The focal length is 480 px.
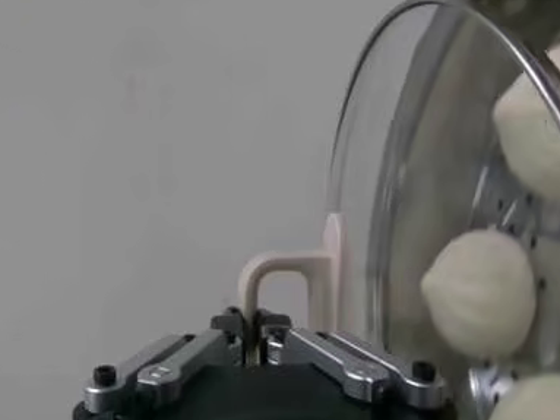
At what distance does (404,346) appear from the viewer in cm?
35.2

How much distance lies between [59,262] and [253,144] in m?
0.246

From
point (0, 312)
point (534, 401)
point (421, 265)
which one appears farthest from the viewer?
point (0, 312)

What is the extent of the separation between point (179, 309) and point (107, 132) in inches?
8.13

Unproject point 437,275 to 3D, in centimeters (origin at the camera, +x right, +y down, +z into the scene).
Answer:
(9.7, 4.1, 31.3)

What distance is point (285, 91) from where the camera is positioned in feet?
1.738

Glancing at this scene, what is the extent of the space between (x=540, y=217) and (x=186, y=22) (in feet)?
1.295

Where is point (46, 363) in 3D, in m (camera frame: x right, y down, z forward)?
(-0.251, 0.165, 0.489)

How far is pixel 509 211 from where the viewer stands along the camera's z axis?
0.327 meters

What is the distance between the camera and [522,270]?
0.289 metres

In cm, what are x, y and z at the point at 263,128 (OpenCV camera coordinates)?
(-1.9, -8.9, 52.5)

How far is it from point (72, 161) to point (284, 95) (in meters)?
0.242

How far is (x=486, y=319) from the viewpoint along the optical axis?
0.288 m

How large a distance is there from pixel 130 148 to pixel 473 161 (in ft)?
1.100

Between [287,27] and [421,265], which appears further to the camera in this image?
[287,27]

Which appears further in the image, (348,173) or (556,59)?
(348,173)

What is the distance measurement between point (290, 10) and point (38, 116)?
0.982ft

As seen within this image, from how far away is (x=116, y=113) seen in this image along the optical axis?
50.5 centimetres

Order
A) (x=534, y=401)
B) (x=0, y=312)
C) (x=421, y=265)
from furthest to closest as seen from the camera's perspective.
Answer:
(x=0, y=312) → (x=421, y=265) → (x=534, y=401)

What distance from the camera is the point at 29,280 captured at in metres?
0.489

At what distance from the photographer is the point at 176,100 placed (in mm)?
514

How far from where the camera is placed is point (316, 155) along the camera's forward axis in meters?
0.532

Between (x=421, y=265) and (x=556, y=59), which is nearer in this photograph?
(x=556, y=59)
